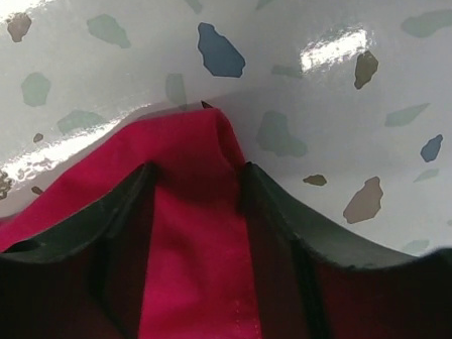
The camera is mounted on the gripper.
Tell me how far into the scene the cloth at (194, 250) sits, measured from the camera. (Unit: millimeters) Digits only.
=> 156
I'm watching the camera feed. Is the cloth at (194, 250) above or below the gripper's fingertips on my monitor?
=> below
